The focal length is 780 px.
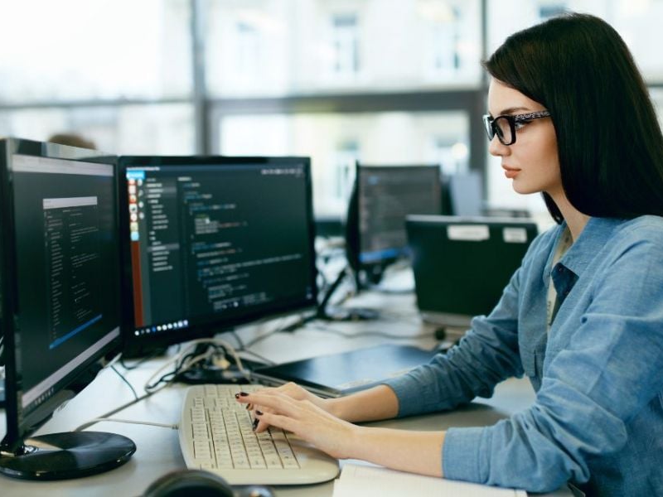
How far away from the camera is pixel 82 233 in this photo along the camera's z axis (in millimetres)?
1097

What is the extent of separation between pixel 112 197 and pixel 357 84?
3519 millimetres

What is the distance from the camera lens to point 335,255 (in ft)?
10.5

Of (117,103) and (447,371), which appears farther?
(117,103)

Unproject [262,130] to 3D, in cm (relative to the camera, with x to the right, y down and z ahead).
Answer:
(-43, -73, 482)

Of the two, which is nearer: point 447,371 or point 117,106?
point 447,371

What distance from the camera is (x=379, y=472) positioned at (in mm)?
951

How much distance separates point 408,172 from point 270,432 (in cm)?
178

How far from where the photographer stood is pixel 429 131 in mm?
4583

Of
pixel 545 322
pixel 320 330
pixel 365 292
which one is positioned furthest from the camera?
pixel 365 292

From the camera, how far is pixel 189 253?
1.48m

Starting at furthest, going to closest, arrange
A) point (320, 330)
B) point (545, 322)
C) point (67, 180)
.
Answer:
point (320, 330)
point (545, 322)
point (67, 180)

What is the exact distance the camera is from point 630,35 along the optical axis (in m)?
4.17

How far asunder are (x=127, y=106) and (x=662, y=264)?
14.6ft

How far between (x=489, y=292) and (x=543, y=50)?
3.34 feet

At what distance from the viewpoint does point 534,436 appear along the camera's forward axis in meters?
0.89

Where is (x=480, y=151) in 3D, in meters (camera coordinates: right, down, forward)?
(0.86, -0.56, 4.48)

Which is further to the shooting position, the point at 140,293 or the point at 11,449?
the point at 140,293

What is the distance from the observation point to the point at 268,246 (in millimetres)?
1684

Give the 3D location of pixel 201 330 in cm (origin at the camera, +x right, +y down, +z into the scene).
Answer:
(-25, 16, 151)

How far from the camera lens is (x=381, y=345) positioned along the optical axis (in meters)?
1.76

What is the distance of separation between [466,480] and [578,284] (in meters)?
0.32

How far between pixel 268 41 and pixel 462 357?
3.79 m
